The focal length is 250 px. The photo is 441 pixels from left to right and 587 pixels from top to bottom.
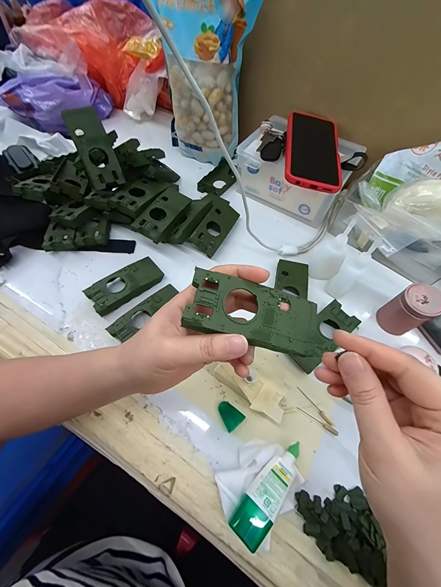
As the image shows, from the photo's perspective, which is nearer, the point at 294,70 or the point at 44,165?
the point at 294,70

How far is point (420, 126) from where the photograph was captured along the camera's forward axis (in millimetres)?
369

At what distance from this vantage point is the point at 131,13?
22.98 inches

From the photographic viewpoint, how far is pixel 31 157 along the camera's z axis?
1.626 feet

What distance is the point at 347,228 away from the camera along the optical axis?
0.316m

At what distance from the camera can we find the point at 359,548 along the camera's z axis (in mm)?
231

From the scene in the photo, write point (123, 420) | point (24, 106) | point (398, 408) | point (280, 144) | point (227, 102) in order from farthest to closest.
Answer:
1. point (24, 106)
2. point (227, 102)
3. point (280, 144)
4. point (123, 420)
5. point (398, 408)

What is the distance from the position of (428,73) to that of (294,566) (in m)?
0.586

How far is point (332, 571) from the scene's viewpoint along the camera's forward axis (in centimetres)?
22.8

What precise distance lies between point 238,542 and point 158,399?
0.155m

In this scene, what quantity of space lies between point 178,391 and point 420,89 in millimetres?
513

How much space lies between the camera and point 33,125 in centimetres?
53.2

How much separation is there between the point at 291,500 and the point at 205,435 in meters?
0.105

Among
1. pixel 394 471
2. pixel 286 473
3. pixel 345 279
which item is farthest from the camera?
pixel 345 279

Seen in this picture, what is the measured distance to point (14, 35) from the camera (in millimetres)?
505

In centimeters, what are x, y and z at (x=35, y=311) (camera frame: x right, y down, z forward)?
(-25.9, 2.5, 35.3)

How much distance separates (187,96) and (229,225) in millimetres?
242

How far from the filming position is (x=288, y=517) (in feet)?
0.819

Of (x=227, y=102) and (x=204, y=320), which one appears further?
(x=227, y=102)

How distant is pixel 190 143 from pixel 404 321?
0.482 metres

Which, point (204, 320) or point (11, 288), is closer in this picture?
point (204, 320)

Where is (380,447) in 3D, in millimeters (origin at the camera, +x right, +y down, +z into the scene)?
(90, 87, 142)

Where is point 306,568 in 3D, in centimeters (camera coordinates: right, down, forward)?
(7.9, 25.2, 23.1)
